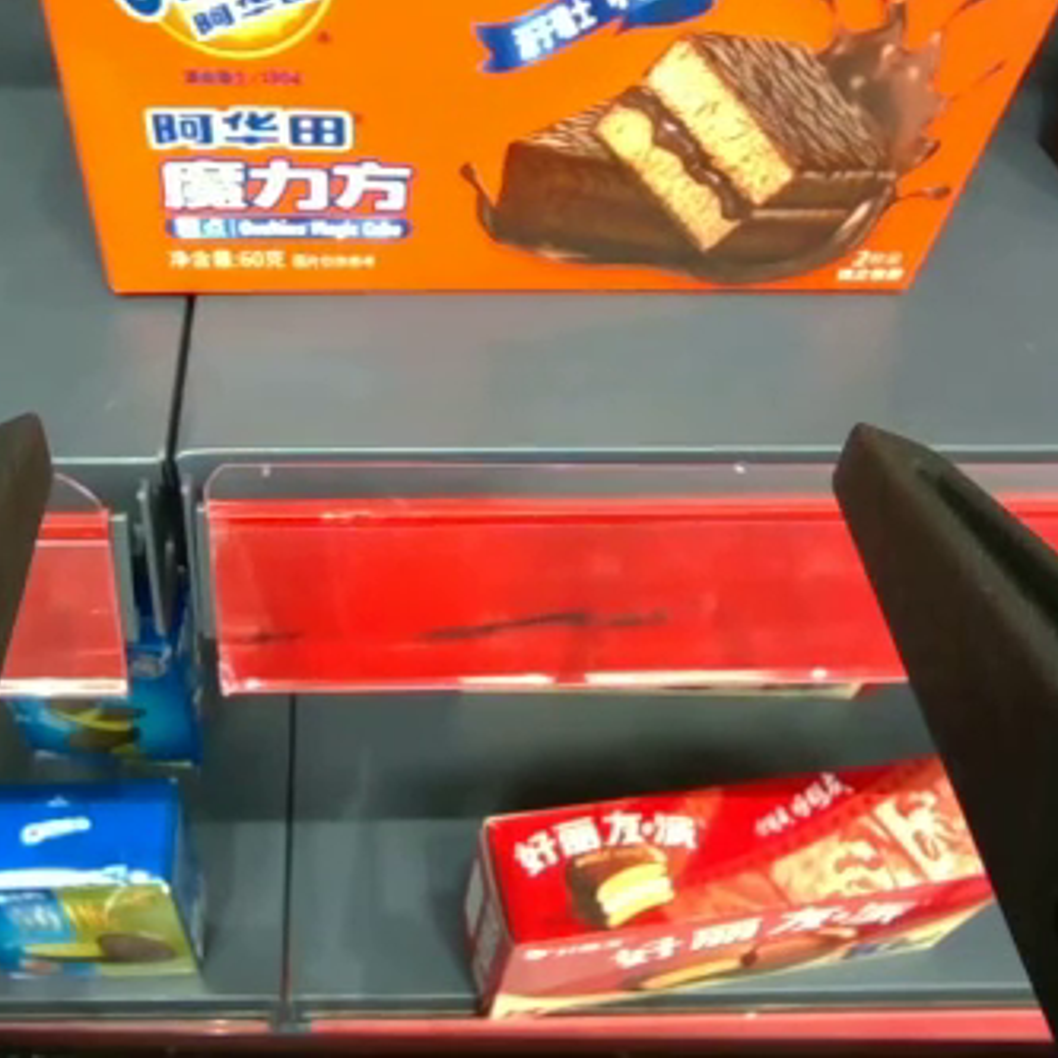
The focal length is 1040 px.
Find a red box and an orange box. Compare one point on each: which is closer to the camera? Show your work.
Red box: pixel (652, 894), depth ≈ 44.4 cm
Orange box: pixel (405, 103), depth ≈ 19.4 cm
Comparison: 19.4 < 44.4
Closer: orange box
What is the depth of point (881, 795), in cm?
46.4
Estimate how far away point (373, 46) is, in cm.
18.6
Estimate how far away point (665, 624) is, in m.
0.208
